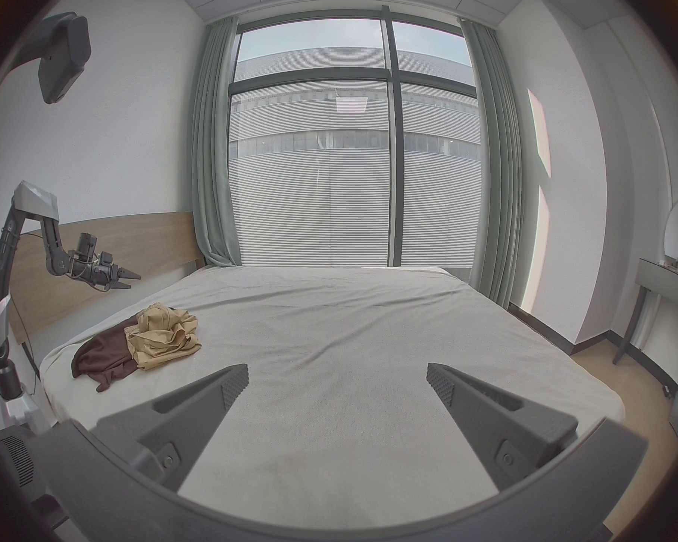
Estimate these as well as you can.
The camera is separated from the spot at pixel (x=340, y=104) by 1.29 metres.
Weighing the spot at pixel (x=406, y=210) against the spot at pixel (x=420, y=302) for camera distance, the nearer is the spot at pixel (x=420, y=302).
The spot at pixel (x=317, y=254) appears at a camera distance of 1.62 metres.
The camera is separated from the spot at pixel (x=264, y=309) by 0.79 metres.
The picture puts the spot at pixel (x=434, y=119) at a depth of 1.23 metres.
The range from the camera to the spot at pixel (x=396, y=201) is 1.38 metres.
